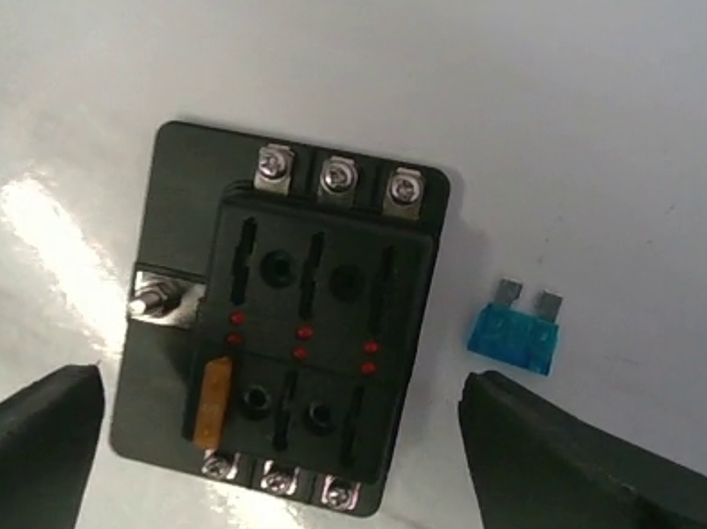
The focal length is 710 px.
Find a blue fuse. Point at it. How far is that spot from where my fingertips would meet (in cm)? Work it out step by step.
Where the fingertips would meet: at (267, 383), depth ≈ 14.9 cm
Blue fuse: at (511, 337), depth ≈ 16.2 cm
Forward = object depth − fingertip depth = 16.2 − 14.9 = 1.3 cm
Right of the fingertips ≈ 5.5 cm
Down from the fingertips ≈ -0.9 cm
Total distance = √(forward² + right² + down²) = √(1.3² + 5.5² + (-0.9)²) = 5.7 cm
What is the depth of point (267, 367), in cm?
15.5
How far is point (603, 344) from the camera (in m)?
0.162
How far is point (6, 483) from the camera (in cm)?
10.1
